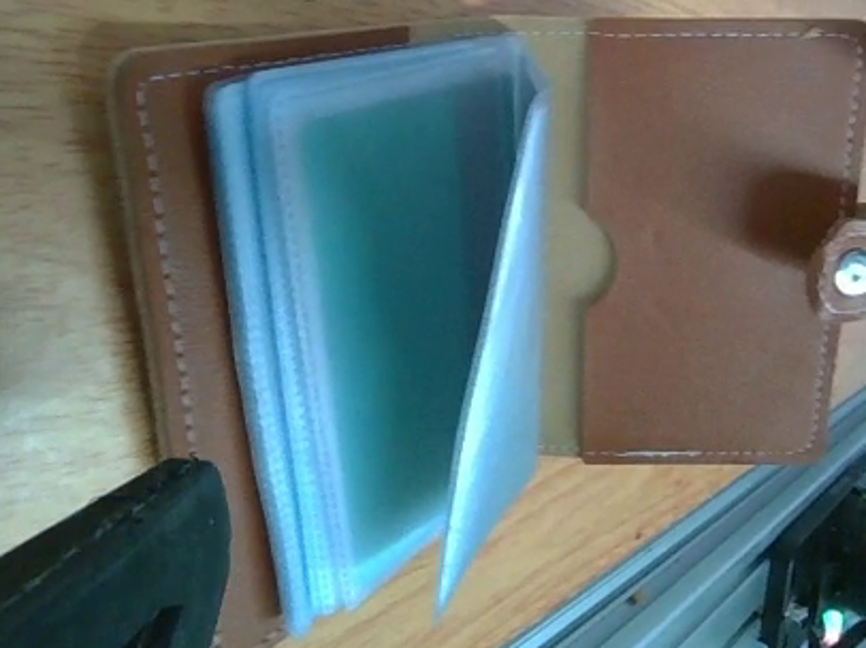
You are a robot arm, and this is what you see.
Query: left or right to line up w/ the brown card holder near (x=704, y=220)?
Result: From what I can see, right.
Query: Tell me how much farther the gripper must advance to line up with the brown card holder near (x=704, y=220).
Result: The brown card holder near (x=704, y=220): 3.4 in.
